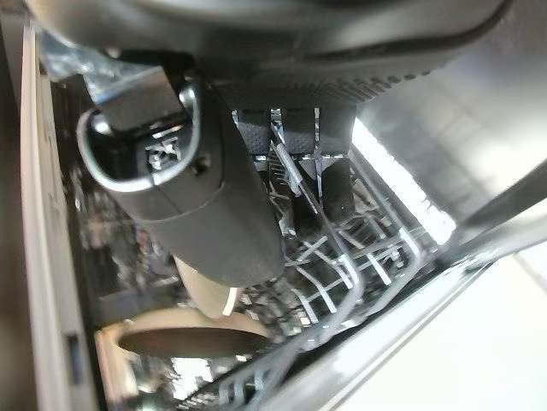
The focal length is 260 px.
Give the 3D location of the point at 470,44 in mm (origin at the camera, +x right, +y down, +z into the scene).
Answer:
(40, -35, 52)

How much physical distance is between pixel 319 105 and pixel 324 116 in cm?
2.7

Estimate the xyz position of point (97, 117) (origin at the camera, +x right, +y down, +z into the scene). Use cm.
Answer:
(-3.8, -2.1, 5.5)

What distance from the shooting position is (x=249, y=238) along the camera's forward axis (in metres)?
0.08

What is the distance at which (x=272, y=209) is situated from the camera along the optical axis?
0.279 ft

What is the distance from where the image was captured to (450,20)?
0.153 ft

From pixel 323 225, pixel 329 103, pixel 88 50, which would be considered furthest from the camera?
pixel 323 225

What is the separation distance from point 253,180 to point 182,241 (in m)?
0.03

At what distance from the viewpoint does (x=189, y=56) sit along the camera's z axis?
5.0 centimetres

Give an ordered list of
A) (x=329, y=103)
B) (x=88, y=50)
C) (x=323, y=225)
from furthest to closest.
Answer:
1. (x=323, y=225)
2. (x=329, y=103)
3. (x=88, y=50)

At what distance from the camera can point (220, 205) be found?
6.3 centimetres

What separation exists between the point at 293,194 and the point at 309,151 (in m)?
0.02

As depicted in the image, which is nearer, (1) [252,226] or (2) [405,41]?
(2) [405,41]

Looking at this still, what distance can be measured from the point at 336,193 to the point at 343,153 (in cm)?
1.8

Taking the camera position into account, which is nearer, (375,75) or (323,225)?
(375,75)

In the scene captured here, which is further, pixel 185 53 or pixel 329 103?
pixel 329 103

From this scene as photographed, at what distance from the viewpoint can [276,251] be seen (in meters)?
0.09

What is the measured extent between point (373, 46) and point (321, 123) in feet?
0.18

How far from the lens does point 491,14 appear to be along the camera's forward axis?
0.156ft

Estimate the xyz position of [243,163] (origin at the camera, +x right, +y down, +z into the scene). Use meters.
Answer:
(-0.008, -0.013, 0.065)

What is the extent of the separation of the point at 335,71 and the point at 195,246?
56 mm

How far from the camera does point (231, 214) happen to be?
0.220 ft

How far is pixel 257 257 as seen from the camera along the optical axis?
8.7 cm
